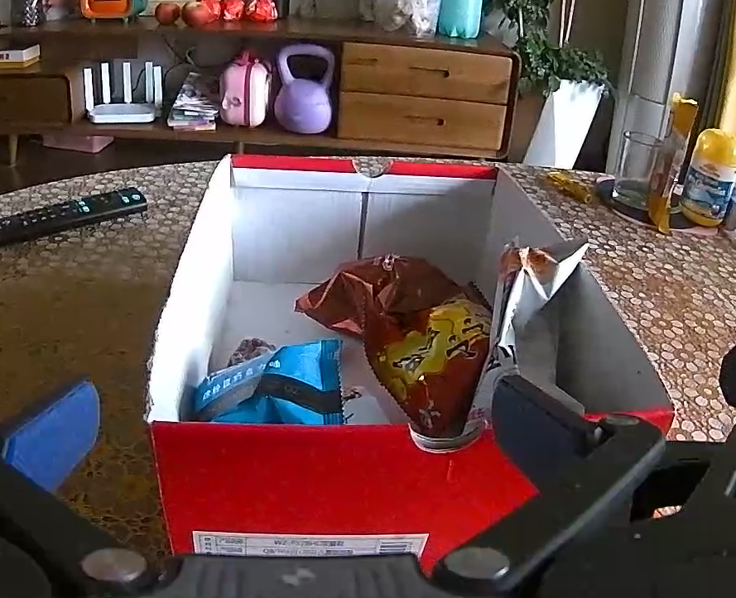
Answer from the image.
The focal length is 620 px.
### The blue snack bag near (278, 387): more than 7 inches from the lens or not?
yes

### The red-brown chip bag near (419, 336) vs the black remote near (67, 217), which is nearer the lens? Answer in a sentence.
In the depth comparison of the red-brown chip bag near (419, 336) and the black remote near (67, 217), the closer one is the red-brown chip bag.

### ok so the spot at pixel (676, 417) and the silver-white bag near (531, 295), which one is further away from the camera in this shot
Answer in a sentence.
In terms of distance to the camera, between the spot at pixel (676, 417) and the silver-white bag near (531, 295) the larger belongs to the spot at pixel (676, 417).

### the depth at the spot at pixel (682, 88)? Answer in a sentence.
In camera coordinates, the spot at pixel (682, 88) has a depth of 61.9 inches.

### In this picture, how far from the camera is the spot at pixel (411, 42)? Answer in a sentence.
The distance from the camera to the spot at pixel (411, 42) comes out to 62.4 inches.

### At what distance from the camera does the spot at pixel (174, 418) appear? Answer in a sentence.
Measured from the camera, the spot at pixel (174, 418) is 10.0 inches away.

